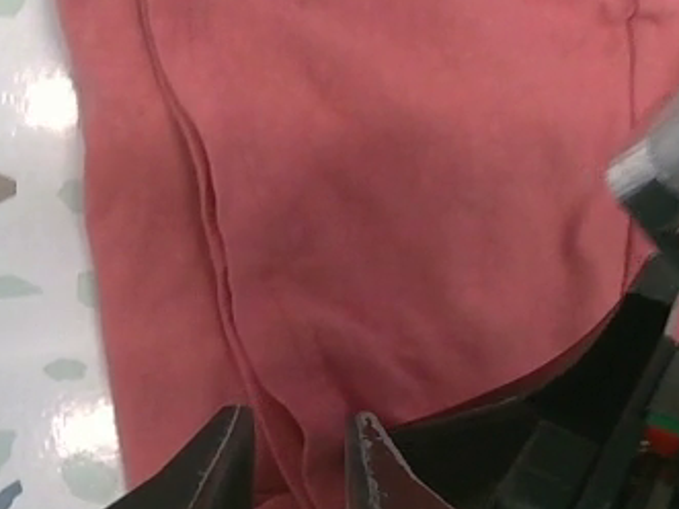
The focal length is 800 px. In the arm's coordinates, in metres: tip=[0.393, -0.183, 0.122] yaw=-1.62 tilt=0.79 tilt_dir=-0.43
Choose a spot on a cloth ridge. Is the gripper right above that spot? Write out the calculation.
Cloth ridge: at (210, 237)
Going straight down, the gripper lands at: (192, 332)
Gap right in the picture ≈ 0.006 m
Gap up in the picture ≈ 0.028 m
Picture right, in the arm's axes = (cos(yaw), sin(yaw)) = (cos(-1.62), sin(-1.62)) = (-0.049, -0.999)
Picture up, in the arm's axes = (-sin(yaw), cos(yaw)) = (0.999, -0.049)
Move = gap right · picture right + gap up · picture up = 0.006 · (-0.049, -0.999) + 0.028 · (0.999, -0.049) = (0.028, -0.007) m
Target = tip + move = (0.393, -0.183) + (0.028, -0.007) = (0.421, -0.190) m
Length of the move = √(0.028² + (-0.007)²) = 0.029 m
Lined up (within 0.02 m)? 0.029 ≥ 0.02, so no
